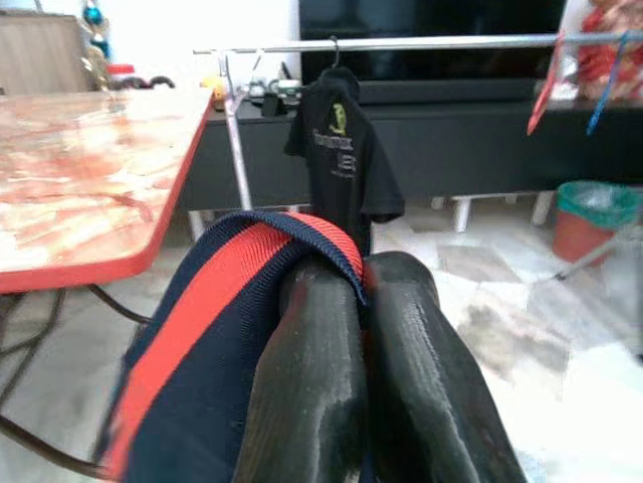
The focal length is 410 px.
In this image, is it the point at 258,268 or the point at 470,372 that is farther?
the point at 258,268

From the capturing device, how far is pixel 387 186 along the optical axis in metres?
0.874

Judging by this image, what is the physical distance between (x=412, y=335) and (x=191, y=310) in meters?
0.064

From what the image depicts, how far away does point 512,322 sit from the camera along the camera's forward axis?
128.0cm

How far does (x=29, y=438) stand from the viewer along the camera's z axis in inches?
26.80

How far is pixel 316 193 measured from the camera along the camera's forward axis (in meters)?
1.066

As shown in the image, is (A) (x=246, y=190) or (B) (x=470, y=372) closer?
(B) (x=470, y=372)

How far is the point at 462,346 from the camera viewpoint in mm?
65

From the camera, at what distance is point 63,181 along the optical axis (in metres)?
0.413

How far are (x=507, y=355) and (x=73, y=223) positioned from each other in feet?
3.787

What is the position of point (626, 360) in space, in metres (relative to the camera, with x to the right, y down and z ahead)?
(0.843, 0.328, 1.141)

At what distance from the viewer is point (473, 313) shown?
1.318 meters

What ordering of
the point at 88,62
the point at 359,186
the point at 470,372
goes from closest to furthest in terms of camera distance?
1. the point at 470,372
2. the point at 359,186
3. the point at 88,62

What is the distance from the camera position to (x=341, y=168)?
0.947 meters

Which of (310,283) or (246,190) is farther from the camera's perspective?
(246,190)

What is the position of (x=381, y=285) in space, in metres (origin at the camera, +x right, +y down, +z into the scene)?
(0.011, 0.008, 0.078)

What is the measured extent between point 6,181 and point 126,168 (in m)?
0.114

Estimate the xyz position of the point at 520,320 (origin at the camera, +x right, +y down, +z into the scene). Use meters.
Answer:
(0.618, 0.244, 1.289)

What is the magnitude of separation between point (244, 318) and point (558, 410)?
1.154 metres

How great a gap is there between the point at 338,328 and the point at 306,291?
0.041 ft

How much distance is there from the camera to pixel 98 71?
1466mm

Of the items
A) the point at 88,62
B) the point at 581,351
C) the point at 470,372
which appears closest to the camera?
the point at 470,372

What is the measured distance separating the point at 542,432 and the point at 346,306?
110.3cm
